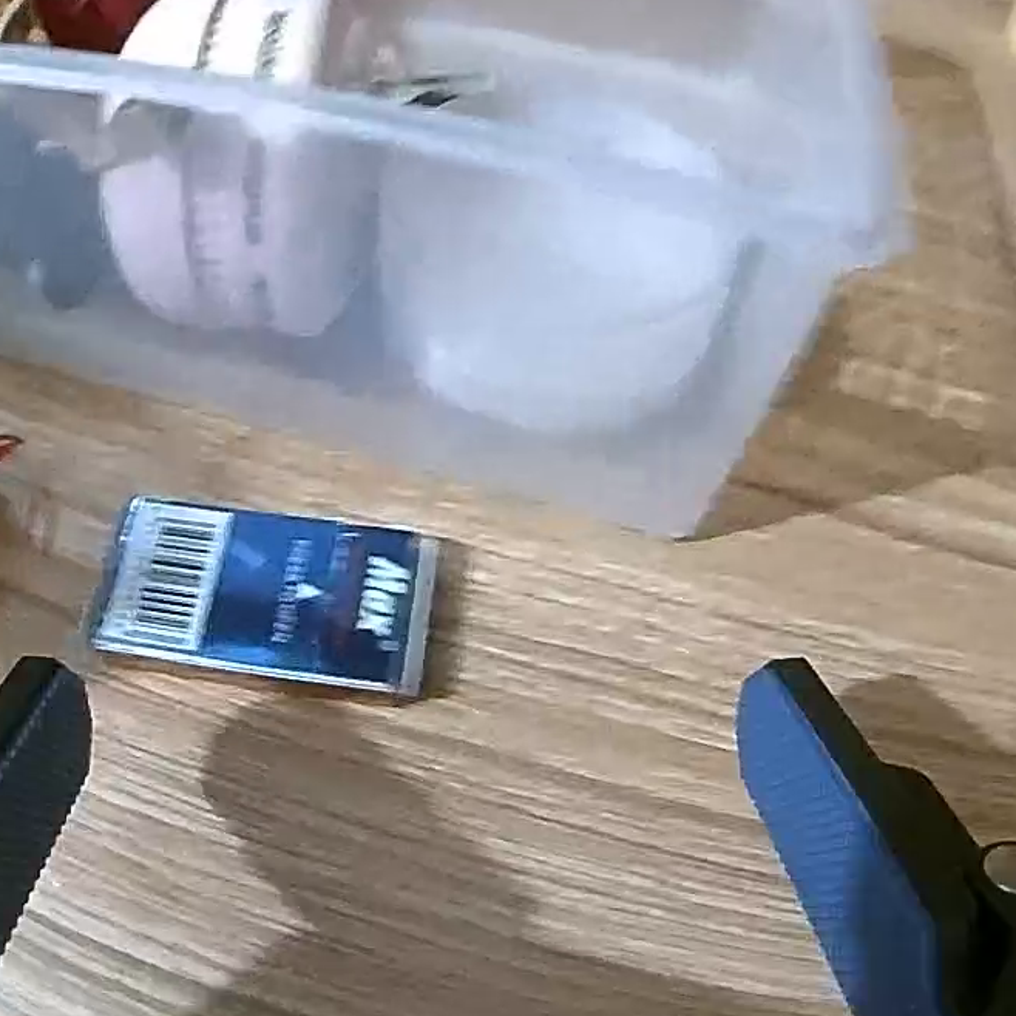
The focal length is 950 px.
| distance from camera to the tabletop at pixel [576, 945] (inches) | 5 |
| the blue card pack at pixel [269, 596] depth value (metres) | 0.14 |
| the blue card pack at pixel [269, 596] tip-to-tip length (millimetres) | 52 |
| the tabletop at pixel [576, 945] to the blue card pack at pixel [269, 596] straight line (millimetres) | 69 |
